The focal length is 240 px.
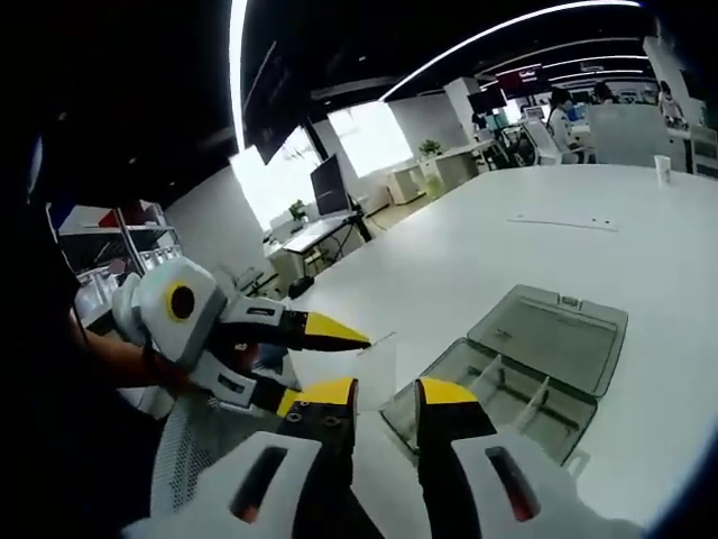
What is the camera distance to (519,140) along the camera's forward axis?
124.65 inches

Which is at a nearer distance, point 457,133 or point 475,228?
point 475,228

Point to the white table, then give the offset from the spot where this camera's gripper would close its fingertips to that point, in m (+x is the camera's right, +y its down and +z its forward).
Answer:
(484, 258), offset (0.197, -0.081, 0.303)

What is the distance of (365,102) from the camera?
4.579 metres

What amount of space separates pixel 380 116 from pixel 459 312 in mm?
5821

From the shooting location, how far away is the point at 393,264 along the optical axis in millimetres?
603

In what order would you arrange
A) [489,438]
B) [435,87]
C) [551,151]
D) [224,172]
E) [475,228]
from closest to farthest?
1. [489,438]
2. [475,228]
3. [551,151]
4. [224,172]
5. [435,87]

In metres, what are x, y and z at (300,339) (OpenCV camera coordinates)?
(-0.058, 0.050, 0.163)

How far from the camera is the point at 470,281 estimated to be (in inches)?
15.39

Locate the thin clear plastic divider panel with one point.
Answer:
(379, 362)

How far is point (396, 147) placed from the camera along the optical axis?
5041mm

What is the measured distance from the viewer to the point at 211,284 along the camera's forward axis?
0.149 m

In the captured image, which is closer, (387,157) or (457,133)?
(387,157)

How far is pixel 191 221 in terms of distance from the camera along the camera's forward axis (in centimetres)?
347.1

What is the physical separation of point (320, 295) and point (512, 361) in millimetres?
535

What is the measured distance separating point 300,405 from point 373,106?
608.4cm

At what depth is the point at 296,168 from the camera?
13.809 feet

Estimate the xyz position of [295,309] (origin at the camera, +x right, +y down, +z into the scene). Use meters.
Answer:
(-0.231, 0.106, 0.629)

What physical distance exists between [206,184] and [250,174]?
0.955 m
